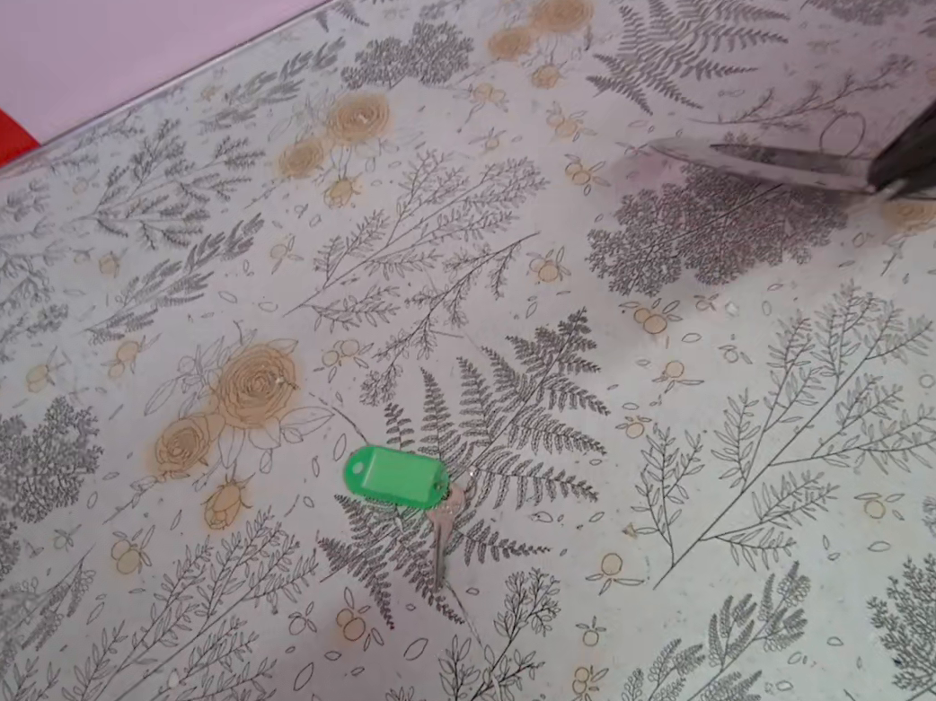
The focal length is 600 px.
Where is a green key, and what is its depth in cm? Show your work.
Location: (390, 476)
Edge pixels: (345, 466), (449, 489)
Span in pixels = sqrt((449 - 345)^2 + (489 - 466)^2) = 107 px
Physical span: about 4.9 cm
Distance = focal length * physical span / span in pixels = 600 * 4.9 / 107 = 27.5 cm
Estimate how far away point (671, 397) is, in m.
0.271
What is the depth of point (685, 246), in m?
0.305
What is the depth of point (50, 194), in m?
0.369
